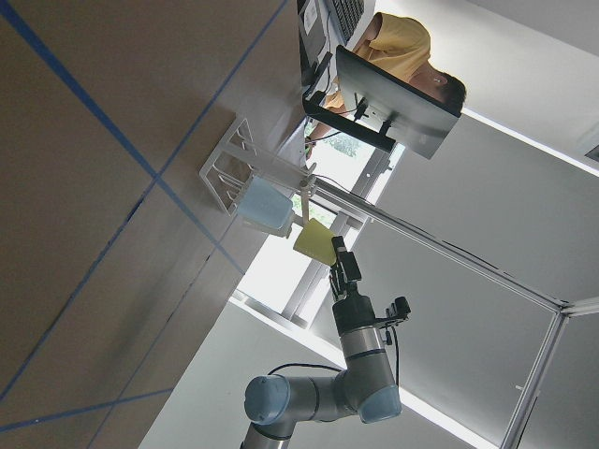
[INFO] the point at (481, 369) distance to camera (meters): 2.4
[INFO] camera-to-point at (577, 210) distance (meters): 2.6
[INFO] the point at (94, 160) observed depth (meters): 0.5
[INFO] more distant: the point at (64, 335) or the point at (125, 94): point at (64, 335)
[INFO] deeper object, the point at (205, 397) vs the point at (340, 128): point at (205, 397)
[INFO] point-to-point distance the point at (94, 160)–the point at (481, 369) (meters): 2.4
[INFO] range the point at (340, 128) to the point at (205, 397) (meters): 1.8
